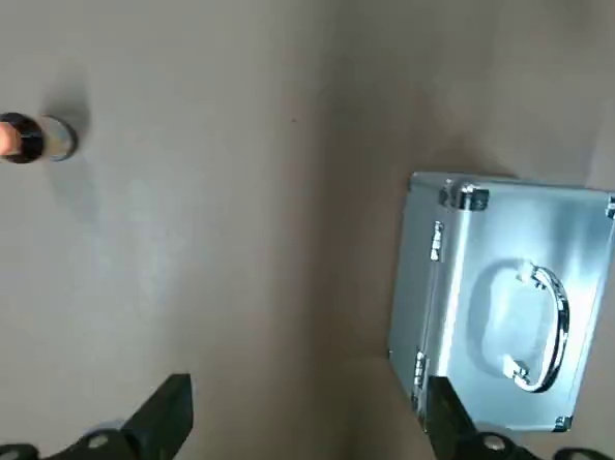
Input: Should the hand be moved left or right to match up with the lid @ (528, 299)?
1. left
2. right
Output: 2.
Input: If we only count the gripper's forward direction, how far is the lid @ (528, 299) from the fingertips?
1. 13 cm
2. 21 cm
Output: 2.
